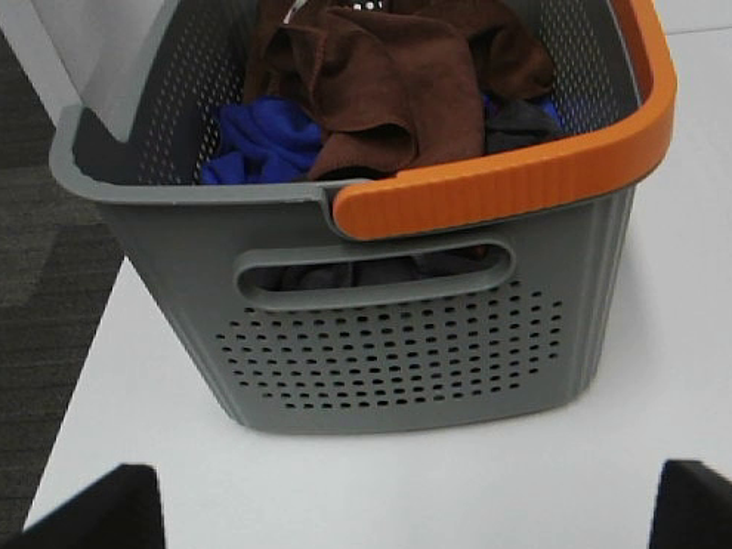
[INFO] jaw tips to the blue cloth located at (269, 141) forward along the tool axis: 39.2 centimeters
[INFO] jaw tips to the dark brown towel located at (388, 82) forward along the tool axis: 36.9 centimeters
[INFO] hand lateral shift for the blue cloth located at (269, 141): Left: 8.5 centimeters
